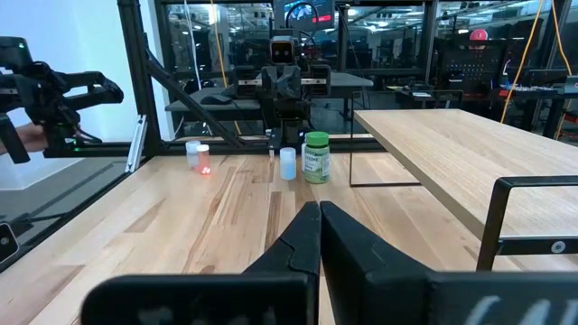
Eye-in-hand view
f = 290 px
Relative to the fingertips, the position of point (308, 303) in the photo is lower.
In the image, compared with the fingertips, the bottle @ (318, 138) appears higher.
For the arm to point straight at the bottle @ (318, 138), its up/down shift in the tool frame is 3.7 inches down.
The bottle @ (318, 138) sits 17.6 inches from the gripper's fingertips.
